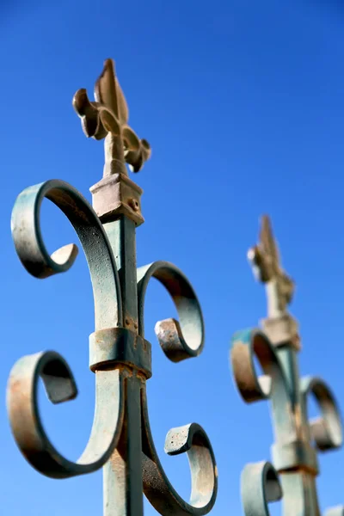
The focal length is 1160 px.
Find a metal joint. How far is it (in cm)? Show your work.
Position in the image: (119, 350)
Edge pixels: (89, 345), (150, 356)
Size in pixels = √((150 - 89)² + (356 - 345)²) = 62 px
Physical size ≈ 5.8 cm
Distance = focal length · physical size / size in pixels = 1160 · 5.8 / 62 = 108.5 cm
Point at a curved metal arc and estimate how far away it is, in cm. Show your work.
Position in the image: (68, 252)
Edge pixels: (25, 190), (121, 322)
Size in pixels = √((121 - 25)² + (322 - 190)²) = 163 px
Physical size ≈ 15.3 cm
Distance = focal length · physical size / size in pixels = 1160 · 15.3 / 163 = 108.9 cm
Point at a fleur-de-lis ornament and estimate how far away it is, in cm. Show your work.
Position in the image: (111, 123)
Edge pixels: (95, 82), (133, 171)
Size in pixels = √((133 - 95)² + (171 - 82)²) = 97 px
Physical size ≈ 10.4 cm
Distance = focal length · physical size / size in pixels = 1160 · 10.4 / 97 = 124.4 cm
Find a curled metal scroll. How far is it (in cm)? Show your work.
Position in the image: (53, 360)
Edge pixels: (64, 182), (66, 476)
Size in pixels = √((66 - 64)² + (476 - 182)²) = 294 px
Physical size ≈ 25.4 cm
Distance = focal length · physical size / size in pixels = 1160 · 25.4 / 294 = 100.2 cm
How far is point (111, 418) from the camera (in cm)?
105.0
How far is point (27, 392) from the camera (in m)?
0.928
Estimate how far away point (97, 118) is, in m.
1.216
